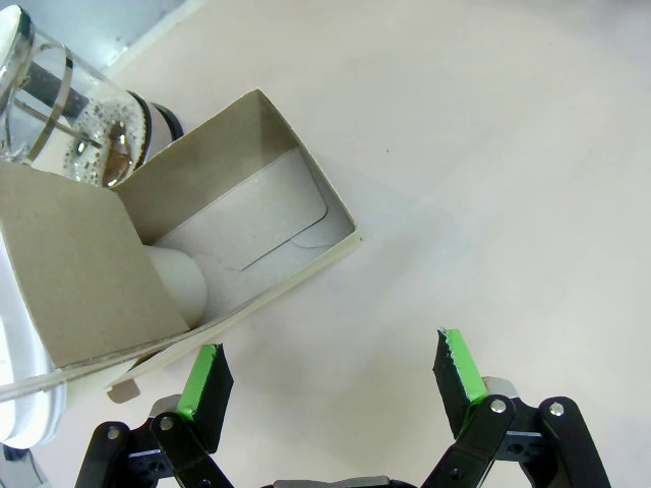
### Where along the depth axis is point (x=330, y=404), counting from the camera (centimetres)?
About 24.0 centimetres.

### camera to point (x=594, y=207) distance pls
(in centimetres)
About 21.8 centimetres.

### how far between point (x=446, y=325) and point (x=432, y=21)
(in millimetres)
About 230 millimetres.

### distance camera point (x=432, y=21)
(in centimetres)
About 24.4 centimetres.

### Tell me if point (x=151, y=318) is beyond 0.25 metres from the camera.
No.

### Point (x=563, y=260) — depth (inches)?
About 8.7 inches.

